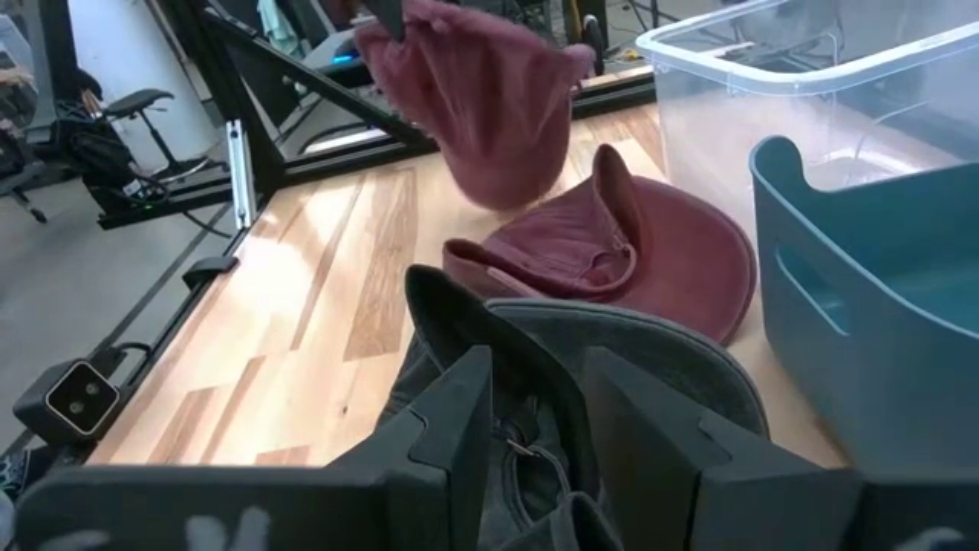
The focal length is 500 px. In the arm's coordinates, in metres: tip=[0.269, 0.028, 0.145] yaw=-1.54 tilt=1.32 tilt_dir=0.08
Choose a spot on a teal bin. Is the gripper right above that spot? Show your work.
Teal bin: pixel (868, 247)
Where the gripper would land: below the picture
Offset right in the picture ≈ 0.204 m
Offset up in the picture ≈ 0.183 m
Picture right, in the arm's axes = (cos(yaw), sin(yaw)) = (cos(-1.54), sin(-1.54)) = (0.031, -1.000)
Picture up, in the arm's axes = (-sin(yaw), cos(yaw)) = (1.000, 0.031)
Move = offset right · picture right + offset up · picture up = 0.204 · (0.031, -1.000) + 0.183 · (1.000, 0.031) = (0.189, -0.198) m
New position = tip + move = (0.269, 0.028) + (0.189, -0.198) = (0.458, -0.170) m
Length of the move = √(0.189² + (-0.198)²) = 0.274 m
Lined up (within 0.02 m)? 0.274 ≥ 0.02, so no
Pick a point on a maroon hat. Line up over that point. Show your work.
Maroon hat: pixel (474, 77)
Where the gripper would land: below the picture
Offset right in the picture ≈ -0.027 m
Offset up in the picture ≈ 0.326 m
Picture right, in the arm's axes = (cos(yaw), sin(yaw)) = (cos(-1.54), sin(-1.54)) = (0.031, -1.000)
Picture up, in the arm's axes = (-sin(yaw), cos(yaw)) = (1.000, 0.031)
Move = offset right · picture right + offset up · picture up = -0.027 · (0.031, -1.000) + 0.326 · (1.000, 0.031) = (0.325, 0.037) m
New position = tip + move = (0.269, 0.028) + (0.325, 0.037) = (0.594, 0.065) m
Length of the move = √(0.325² + 0.037²) = 0.327 m
Lined up before the move (within 0.02 m)? 0.327 ≥ 0.02, so no
